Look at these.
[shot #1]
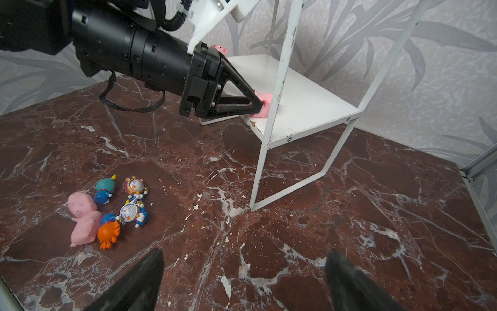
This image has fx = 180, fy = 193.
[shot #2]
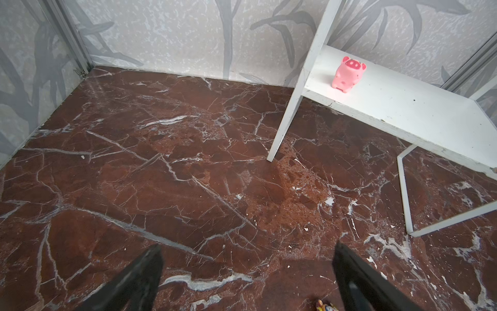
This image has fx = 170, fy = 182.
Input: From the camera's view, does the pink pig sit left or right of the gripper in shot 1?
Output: left
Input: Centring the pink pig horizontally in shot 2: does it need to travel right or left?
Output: left
